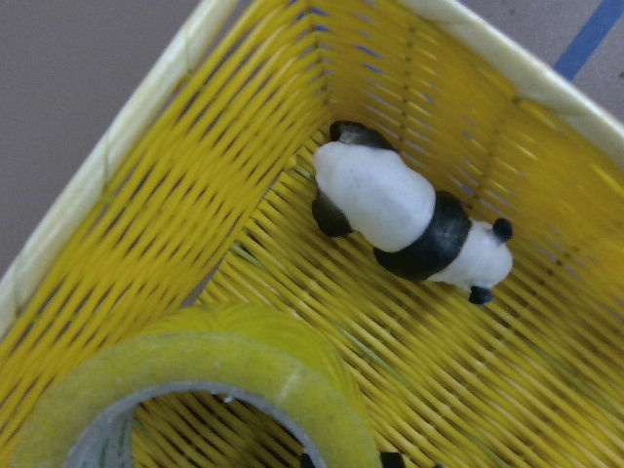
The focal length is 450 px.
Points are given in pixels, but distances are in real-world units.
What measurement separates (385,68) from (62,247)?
0.398 ft

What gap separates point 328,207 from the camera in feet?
0.576

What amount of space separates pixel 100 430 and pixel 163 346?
3.5 centimetres

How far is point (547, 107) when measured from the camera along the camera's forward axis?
131 millimetres

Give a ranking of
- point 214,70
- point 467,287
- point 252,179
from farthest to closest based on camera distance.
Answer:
point 252,179, point 467,287, point 214,70

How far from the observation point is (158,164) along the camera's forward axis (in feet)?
0.483

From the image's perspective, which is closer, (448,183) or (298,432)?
(298,432)

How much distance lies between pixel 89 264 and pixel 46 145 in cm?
9.4

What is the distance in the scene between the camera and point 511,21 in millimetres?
195

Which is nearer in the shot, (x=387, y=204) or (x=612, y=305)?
(x=387, y=204)

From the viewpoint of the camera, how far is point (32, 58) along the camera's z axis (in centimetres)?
20.9

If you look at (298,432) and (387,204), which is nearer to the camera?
(298,432)

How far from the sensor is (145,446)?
20.4cm

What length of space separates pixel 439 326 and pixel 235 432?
0.335 ft

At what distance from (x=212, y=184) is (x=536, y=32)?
154mm

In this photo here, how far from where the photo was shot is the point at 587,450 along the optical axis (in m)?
0.189

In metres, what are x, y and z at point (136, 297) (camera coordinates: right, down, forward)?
(-0.068, 0.026, 0.175)

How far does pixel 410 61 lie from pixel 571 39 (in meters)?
0.095

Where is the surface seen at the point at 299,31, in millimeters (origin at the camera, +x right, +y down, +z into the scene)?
(-4, -70, 157)

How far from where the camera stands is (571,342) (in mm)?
191

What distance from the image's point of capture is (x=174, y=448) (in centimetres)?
20.3

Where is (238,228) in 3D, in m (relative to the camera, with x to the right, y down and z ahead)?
(-0.033, -0.002, 0.199)

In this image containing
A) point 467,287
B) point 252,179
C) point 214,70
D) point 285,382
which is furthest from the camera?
point 252,179
